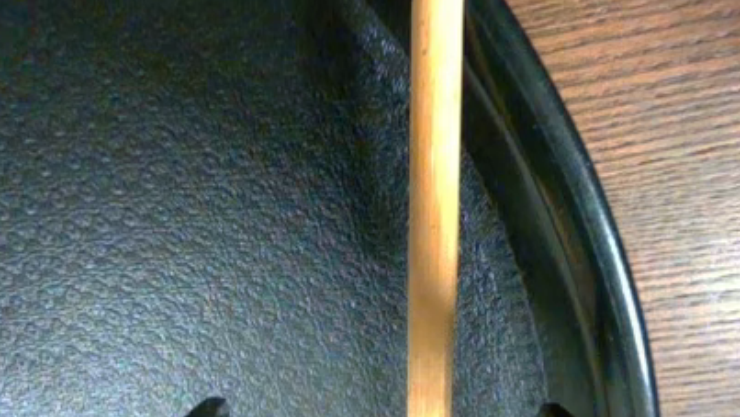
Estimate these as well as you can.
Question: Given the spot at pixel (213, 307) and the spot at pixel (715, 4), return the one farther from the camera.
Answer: I think the spot at pixel (213, 307).

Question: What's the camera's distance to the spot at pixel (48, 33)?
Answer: Depth: 0.109 meters.

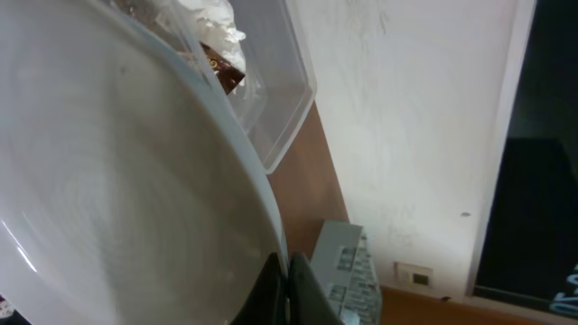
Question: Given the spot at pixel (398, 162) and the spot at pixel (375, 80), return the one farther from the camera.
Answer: I think the spot at pixel (398, 162).

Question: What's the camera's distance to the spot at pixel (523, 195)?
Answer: Depth: 0.658 meters.

